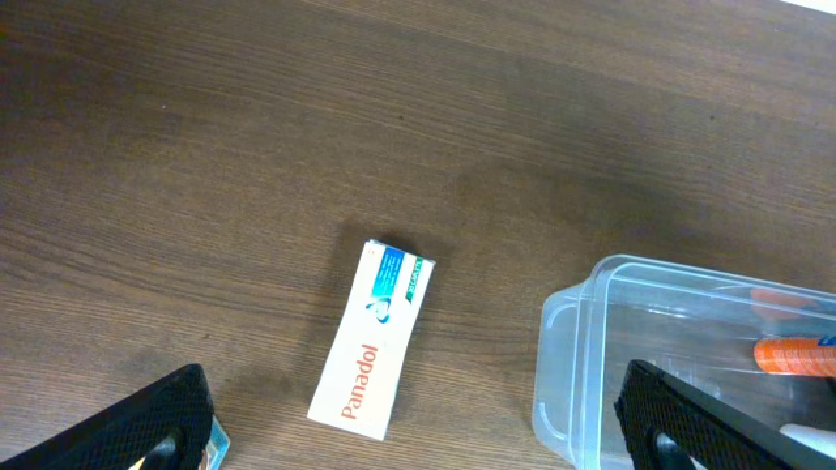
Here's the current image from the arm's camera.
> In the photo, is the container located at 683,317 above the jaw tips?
yes
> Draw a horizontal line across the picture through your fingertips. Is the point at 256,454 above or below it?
below
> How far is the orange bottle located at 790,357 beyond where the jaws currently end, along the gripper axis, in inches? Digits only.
6.7
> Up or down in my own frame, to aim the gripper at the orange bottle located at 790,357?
down
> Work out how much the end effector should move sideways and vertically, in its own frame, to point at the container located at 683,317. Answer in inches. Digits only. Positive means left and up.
[-8.5, -5.5]
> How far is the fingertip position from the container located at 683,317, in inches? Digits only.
13.1
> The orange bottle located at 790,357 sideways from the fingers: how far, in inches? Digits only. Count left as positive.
-10.8
